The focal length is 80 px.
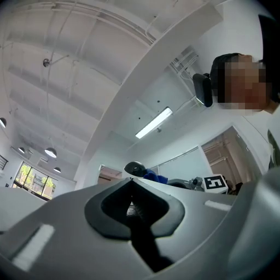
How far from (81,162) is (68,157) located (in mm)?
3186

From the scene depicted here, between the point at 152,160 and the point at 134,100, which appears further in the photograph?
the point at 152,160

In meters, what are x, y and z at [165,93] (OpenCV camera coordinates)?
(0.763, -1.344, 2.199)

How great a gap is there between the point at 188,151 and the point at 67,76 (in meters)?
4.041

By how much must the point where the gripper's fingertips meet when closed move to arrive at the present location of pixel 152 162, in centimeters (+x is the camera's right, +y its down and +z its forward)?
(46.1, 74.6, 273.9)

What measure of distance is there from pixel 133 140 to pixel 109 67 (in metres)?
2.911

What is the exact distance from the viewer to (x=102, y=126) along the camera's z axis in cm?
108.6

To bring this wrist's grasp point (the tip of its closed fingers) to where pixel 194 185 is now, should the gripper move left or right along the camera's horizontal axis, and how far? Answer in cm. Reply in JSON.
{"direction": "right", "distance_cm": 16.9}

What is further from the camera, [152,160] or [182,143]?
[152,160]

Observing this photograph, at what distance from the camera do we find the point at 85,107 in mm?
2333

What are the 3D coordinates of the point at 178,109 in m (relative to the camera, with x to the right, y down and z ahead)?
(0.974, -0.753, 1.925)

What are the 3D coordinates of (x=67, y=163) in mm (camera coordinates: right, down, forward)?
(-4646, 1537, 4035)

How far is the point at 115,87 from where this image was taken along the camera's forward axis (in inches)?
78.11

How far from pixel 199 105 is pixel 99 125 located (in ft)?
9.149

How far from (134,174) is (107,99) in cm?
261.4

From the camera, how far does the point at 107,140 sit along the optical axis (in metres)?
3.131

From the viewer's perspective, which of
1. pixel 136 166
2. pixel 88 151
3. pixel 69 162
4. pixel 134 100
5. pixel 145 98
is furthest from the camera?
pixel 69 162

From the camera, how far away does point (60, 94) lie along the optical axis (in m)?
1.799

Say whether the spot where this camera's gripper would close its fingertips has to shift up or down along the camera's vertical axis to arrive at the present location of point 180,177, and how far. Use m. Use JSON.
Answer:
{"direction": "down", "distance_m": 0.935}

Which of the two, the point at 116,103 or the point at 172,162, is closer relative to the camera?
the point at 116,103

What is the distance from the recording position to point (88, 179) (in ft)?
6.775

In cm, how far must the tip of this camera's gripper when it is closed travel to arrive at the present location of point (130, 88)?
85.0

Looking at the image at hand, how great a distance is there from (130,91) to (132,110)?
6.317 feet

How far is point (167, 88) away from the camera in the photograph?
2073mm

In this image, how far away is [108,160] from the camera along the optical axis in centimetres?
279.4

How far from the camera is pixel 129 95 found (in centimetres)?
79.2

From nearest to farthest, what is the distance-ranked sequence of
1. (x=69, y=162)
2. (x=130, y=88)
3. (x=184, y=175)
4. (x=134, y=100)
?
(x=130, y=88)
(x=134, y=100)
(x=184, y=175)
(x=69, y=162)
